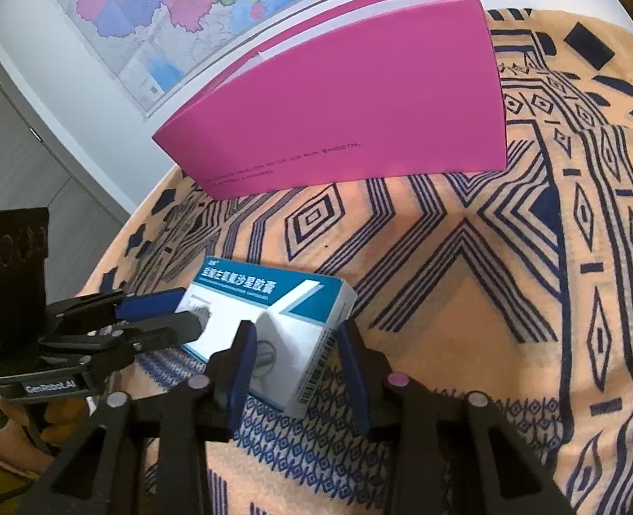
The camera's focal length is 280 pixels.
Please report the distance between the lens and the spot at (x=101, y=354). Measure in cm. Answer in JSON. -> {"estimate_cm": 9.9}
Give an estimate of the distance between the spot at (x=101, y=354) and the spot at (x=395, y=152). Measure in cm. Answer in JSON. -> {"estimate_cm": 20.2}
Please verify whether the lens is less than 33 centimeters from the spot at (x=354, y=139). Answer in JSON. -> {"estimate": true}
